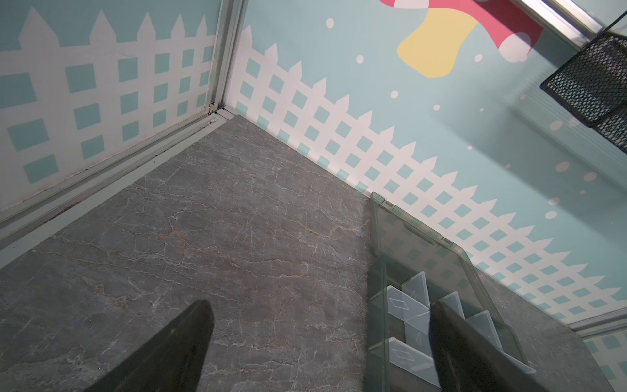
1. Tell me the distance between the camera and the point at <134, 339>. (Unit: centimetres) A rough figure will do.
around 20 centimeters
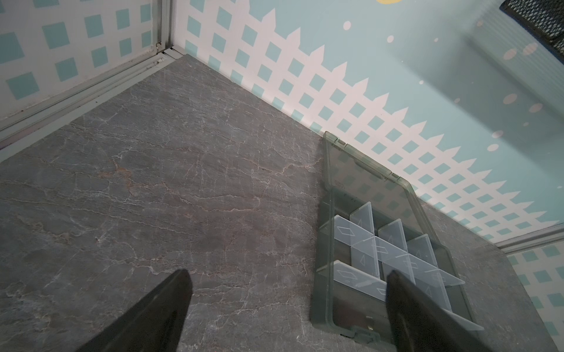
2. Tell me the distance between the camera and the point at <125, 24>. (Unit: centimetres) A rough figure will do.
around 37 centimeters
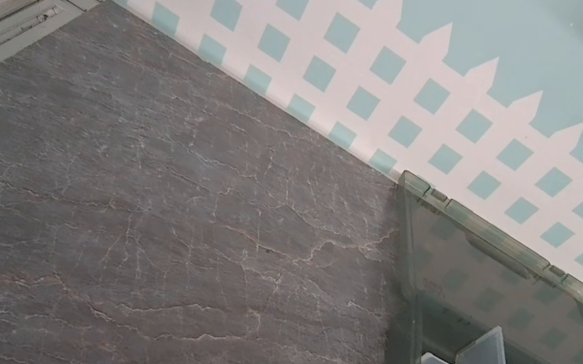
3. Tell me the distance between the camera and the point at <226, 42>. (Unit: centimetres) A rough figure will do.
around 54 centimeters
